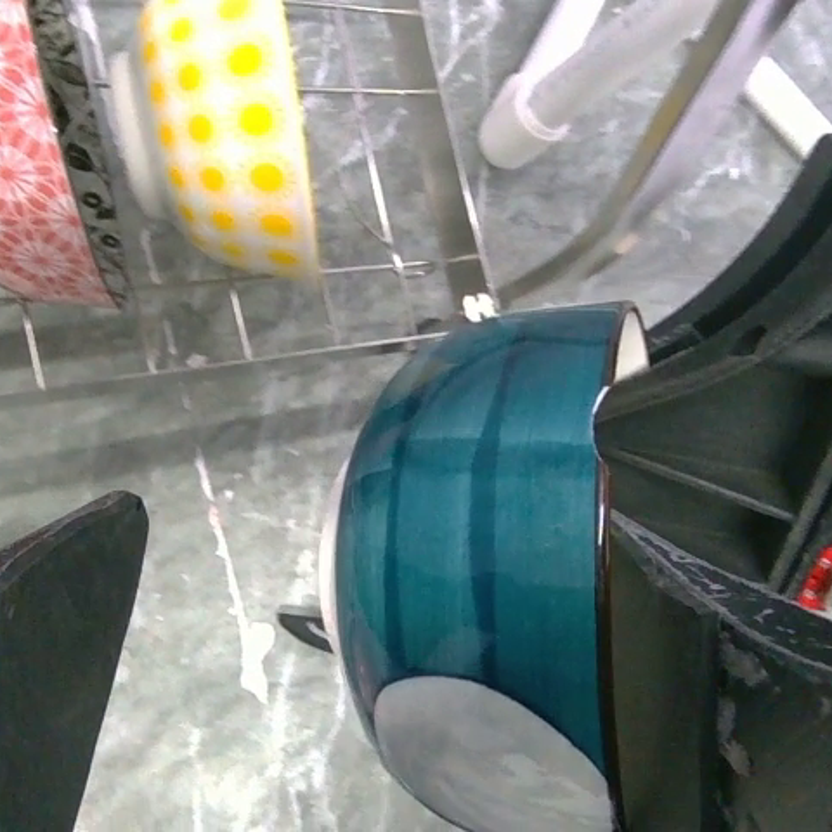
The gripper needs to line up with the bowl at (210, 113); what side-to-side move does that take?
Left 46 mm.

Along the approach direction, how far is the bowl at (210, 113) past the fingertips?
124 mm.

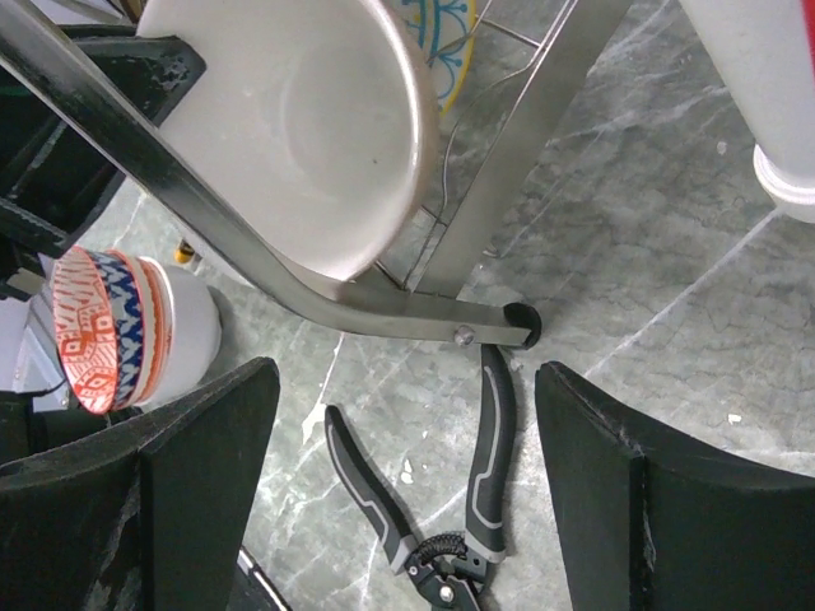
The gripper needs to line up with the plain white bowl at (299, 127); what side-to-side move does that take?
Left 42 mm.

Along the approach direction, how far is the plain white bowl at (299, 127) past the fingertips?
100 mm.

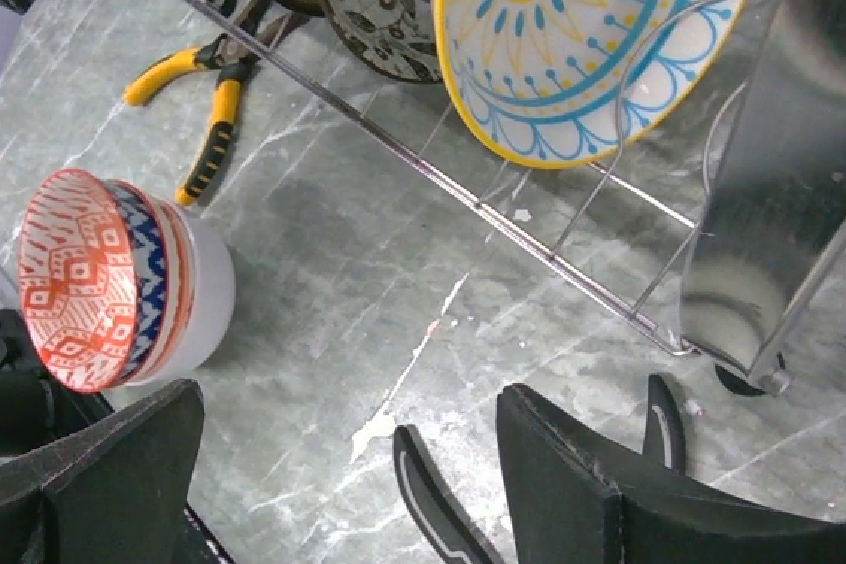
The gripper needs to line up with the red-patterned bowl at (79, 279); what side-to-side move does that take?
Left 172 mm.

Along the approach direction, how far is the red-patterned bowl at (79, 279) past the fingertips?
184 mm.

